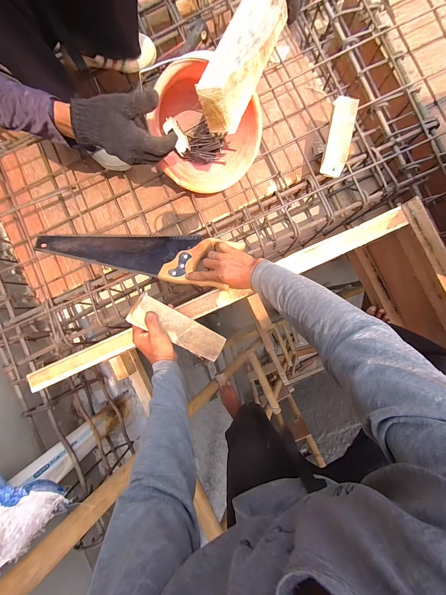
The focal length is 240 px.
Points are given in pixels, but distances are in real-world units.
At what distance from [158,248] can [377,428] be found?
20.88 inches

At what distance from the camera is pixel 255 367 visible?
167.7cm

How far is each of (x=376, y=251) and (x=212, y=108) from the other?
68.2 cm

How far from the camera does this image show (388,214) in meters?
0.56

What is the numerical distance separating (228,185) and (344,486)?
60.5 centimetres

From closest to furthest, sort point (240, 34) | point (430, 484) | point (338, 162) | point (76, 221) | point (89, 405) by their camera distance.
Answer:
point (430, 484)
point (240, 34)
point (338, 162)
point (76, 221)
point (89, 405)

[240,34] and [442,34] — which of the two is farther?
[442,34]

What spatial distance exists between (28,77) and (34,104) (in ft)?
0.42

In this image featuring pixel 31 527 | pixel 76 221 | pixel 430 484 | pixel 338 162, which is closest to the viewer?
pixel 430 484

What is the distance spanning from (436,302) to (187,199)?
27.68 inches

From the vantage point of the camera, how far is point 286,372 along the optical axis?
7.422 feet

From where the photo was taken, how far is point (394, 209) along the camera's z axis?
1.849 feet

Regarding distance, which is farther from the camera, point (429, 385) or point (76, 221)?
point (76, 221)

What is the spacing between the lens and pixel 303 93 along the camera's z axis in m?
0.69

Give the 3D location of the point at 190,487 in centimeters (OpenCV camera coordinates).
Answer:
(-4.7, 27.2, 33.9)

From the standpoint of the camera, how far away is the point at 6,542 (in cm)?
40.4

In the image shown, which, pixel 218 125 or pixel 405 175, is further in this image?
pixel 405 175

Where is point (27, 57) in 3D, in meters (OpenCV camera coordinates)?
(-0.334, -0.410, 0.404)

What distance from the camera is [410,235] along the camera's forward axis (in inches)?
22.16

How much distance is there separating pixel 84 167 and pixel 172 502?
85.0 centimetres

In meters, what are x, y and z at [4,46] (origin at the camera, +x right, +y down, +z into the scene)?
(-0.346, -0.397, 0.374)

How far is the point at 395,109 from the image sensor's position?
694 mm

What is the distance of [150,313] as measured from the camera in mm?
449
